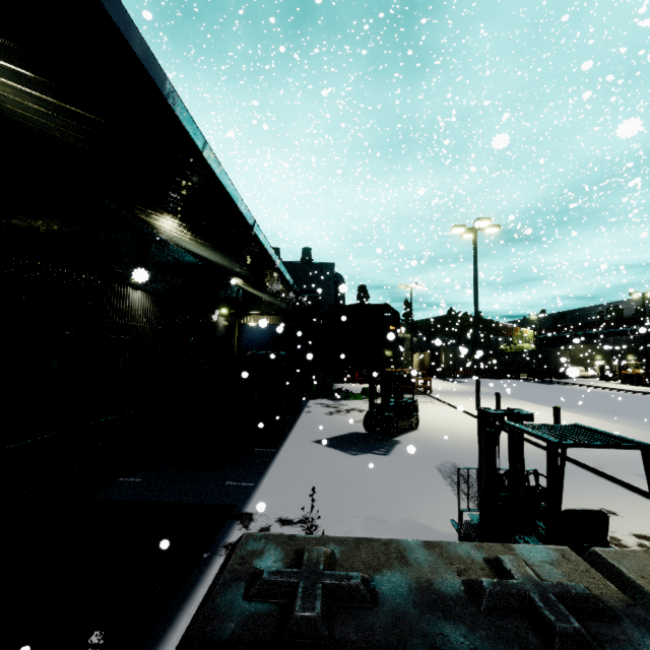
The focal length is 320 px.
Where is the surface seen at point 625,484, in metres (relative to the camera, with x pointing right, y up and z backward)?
(6.90, -3.68, -7.48)

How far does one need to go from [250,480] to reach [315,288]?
64.3 feet

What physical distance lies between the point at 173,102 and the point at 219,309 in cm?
1916

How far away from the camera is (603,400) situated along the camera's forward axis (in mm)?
24234

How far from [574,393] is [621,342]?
2482 cm

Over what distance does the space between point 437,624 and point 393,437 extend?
10.7m

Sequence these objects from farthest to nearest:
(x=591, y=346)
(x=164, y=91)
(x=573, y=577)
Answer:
(x=591, y=346)
(x=164, y=91)
(x=573, y=577)

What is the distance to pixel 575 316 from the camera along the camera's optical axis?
175 ft

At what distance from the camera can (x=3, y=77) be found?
429 centimetres

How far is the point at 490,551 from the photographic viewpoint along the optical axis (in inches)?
70.4

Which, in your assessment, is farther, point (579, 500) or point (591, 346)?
point (591, 346)

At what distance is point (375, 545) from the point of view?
1.82 m

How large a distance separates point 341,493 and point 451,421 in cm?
939

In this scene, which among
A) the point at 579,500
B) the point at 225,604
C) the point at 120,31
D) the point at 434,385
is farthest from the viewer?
the point at 434,385

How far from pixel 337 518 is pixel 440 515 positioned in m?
1.91

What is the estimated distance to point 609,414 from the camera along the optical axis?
59.3 feet

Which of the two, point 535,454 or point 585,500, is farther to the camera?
point 535,454

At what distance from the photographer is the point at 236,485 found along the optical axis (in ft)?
23.3

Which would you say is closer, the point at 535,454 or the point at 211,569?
the point at 211,569

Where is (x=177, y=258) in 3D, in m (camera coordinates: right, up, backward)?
(-7.19, 3.24, -15.82)

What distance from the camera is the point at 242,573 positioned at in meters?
1.57

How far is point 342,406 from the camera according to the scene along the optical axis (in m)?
18.0

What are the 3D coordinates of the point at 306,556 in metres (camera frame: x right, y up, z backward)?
(-0.09, -1.16, -1.63)
